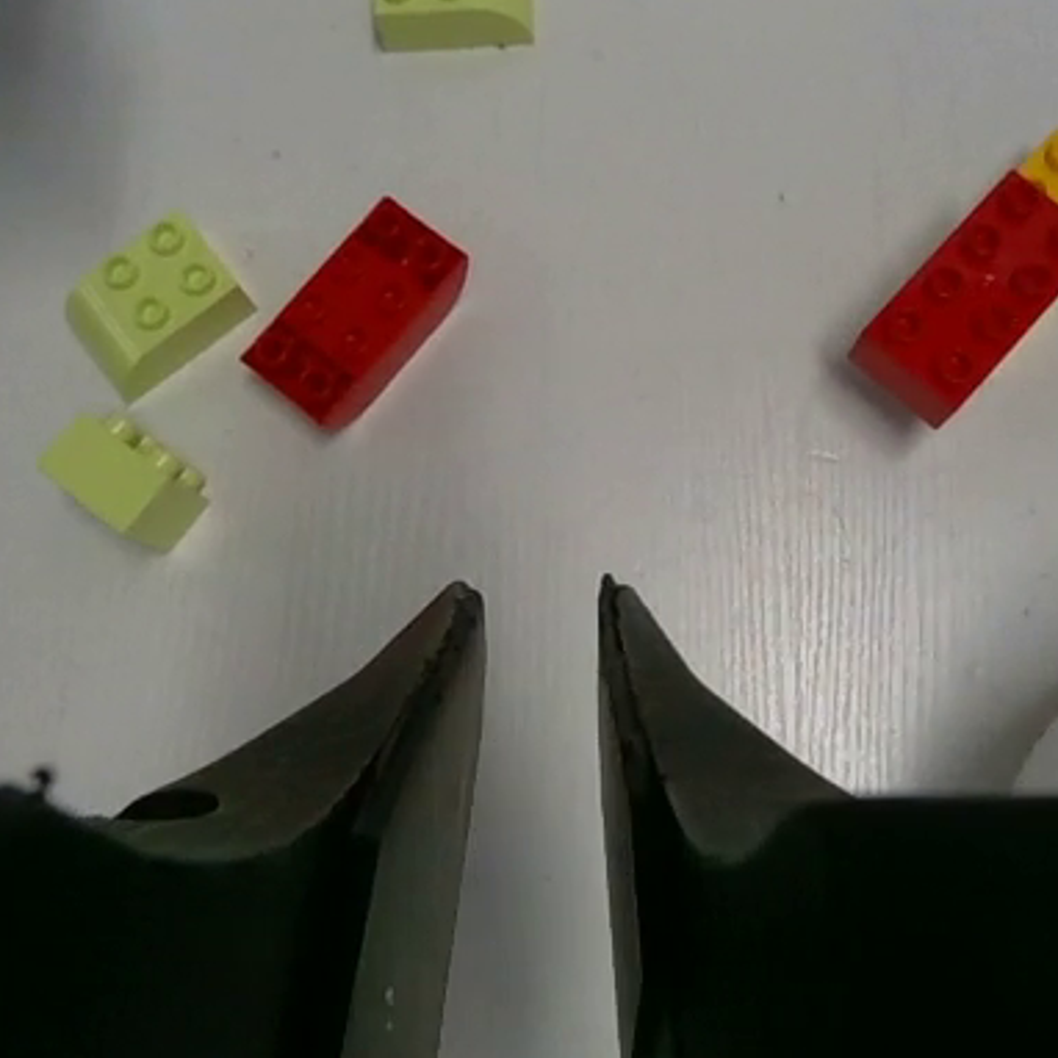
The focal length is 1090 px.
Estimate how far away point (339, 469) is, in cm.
31.4
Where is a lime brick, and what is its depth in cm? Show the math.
Position in the image: (162, 300)
Edge pixels: (90, 354), (219, 257)
Apparent size = √((219 − 90)² + (354 − 257)²) = 161 px
Real size ≈ 4.8 cm
Distance = focal length × real size ÷ apparent size = 1090 × 4.8 ÷ 161 = 32.5 cm
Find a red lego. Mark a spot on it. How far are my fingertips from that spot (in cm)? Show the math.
Where the fingertips would meet: at (539, 611), depth ≈ 14.9 cm
Red lego: at (383, 292), depth ≈ 30.4 cm
Forward = object depth − fingertip depth = 30.4 − 14.9 = 15.5 cm
Right of the fingertips ≈ -5.0 cm
Down from the fingertips ≈ -7.2 cm
Straight-line distance = √(forward² + right² + down²) = √(15.5² + (-5.0)² + (-7.2)²) = 17.8 cm
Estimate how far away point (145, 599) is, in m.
0.307
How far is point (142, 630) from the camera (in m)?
0.306
